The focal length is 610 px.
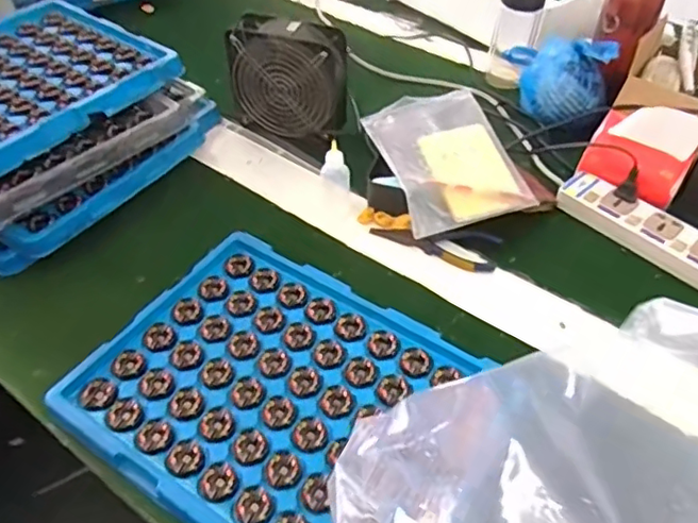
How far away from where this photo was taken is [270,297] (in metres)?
0.657

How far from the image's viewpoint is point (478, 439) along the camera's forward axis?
0.290 m

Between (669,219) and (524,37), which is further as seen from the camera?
(524,37)

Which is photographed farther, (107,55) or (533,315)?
(107,55)

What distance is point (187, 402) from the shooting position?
0.571m

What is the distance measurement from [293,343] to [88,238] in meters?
0.282

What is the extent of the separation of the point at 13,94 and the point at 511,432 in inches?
28.82

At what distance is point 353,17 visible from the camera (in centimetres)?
112.0

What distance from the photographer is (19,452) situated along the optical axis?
1.330 metres

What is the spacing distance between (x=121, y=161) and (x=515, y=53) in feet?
1.901

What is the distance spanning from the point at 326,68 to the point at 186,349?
39.4 cm

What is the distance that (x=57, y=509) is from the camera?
1175 millimetres

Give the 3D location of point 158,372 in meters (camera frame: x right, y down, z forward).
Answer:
(-0.184, 0.107, 0.590)

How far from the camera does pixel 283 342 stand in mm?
615

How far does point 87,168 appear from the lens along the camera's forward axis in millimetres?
704

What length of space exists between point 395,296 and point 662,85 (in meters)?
0.505

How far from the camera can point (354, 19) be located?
111.3 cm

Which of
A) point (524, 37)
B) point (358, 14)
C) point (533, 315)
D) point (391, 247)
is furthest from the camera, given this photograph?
point (358, 14)

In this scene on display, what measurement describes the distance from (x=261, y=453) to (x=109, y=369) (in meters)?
0.176

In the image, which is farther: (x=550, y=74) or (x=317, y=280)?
(x=550, y=74)

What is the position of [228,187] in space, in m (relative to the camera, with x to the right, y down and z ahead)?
(-0.153, -0.094, 0.782)

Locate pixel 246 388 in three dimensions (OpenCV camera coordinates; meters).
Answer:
(-0.097, 0.121, 0.578)

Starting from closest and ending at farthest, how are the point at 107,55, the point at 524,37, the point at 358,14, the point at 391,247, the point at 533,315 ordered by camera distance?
the point at 533,315 < the point at 391,247 < the point at 107,55 < the point at 524,37 < the point at 358,14
